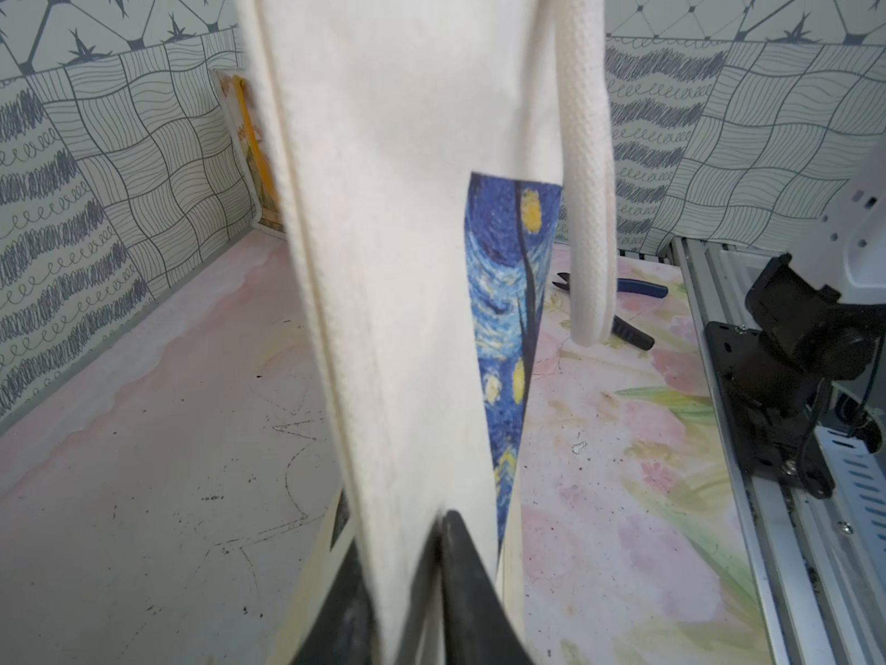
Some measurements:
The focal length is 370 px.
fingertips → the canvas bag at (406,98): 9.4 cm.
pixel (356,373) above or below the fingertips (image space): Above.
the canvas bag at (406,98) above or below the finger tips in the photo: Above.
